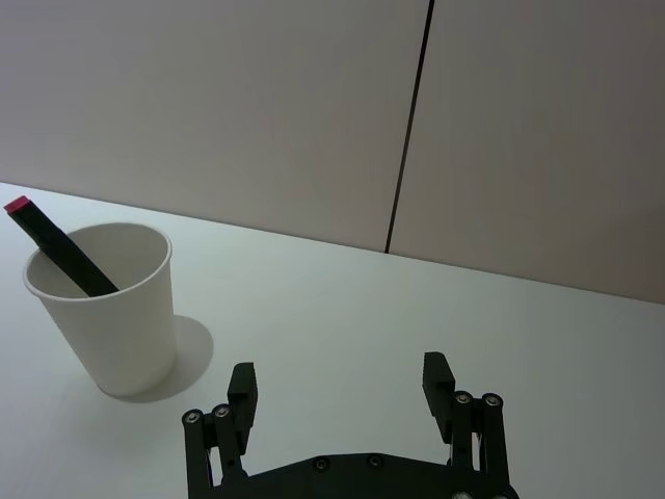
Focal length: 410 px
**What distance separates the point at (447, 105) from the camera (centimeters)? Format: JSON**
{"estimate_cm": 38.0}

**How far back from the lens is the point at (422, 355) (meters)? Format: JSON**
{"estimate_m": 0.374}

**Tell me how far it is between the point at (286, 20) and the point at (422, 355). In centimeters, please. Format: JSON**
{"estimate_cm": 32.9}

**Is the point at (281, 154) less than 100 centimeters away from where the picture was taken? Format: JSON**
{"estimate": true}

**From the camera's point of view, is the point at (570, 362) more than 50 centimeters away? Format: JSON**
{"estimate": false}

